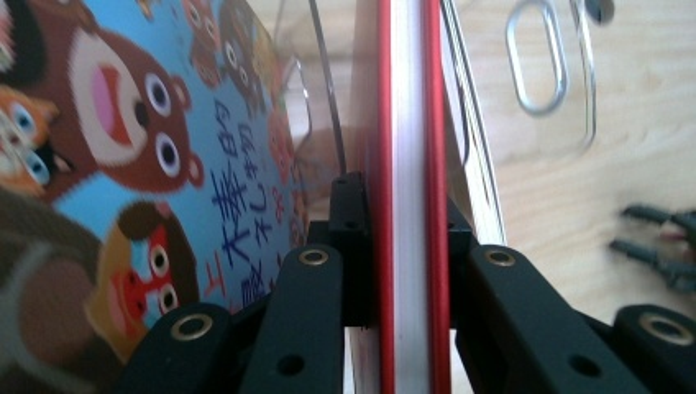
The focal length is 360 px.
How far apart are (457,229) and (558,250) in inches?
14.68

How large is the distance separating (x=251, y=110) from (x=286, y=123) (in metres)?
0.089

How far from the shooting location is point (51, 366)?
0.060 m

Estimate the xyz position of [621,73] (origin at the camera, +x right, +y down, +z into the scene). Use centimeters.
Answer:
(34.2, -15.3, 43.8)

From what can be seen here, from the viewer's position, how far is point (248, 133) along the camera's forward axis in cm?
18.6

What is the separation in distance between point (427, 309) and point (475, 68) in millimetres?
360

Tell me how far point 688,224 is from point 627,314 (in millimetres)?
463

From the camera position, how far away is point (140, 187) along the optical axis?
0.299 ft

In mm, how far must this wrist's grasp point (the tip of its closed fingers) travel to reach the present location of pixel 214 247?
60

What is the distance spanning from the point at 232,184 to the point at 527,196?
1.093 feet

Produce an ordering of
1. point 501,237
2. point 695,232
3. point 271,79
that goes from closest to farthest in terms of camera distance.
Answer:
point 501,237, point 271,79, point 695,232

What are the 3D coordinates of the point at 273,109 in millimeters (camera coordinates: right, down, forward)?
(-51, -61, 248)

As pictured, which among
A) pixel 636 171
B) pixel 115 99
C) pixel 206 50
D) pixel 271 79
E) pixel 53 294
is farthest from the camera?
pixel 636 171

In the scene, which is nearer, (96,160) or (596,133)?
(96,160)

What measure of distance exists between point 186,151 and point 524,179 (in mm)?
358

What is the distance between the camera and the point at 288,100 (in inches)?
12.04

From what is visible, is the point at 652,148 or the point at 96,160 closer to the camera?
the point at 96,160

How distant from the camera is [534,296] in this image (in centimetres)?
6.2

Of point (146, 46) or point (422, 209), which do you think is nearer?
point (422, 209)

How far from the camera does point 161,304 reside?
0.091 metres

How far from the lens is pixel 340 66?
324 millimetres

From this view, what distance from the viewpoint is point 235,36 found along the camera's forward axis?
0.193m

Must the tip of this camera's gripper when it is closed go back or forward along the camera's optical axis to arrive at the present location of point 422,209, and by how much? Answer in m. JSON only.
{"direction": "back", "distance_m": 0.041}

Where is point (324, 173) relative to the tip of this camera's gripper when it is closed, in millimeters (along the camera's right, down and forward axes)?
(-30, -27, 198)

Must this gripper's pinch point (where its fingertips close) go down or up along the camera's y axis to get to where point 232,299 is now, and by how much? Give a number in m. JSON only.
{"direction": "down", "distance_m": 0.032}

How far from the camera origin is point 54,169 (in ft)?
0.222

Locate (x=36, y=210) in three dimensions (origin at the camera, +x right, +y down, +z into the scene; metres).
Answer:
(-0.055, 0.003, 0.063)
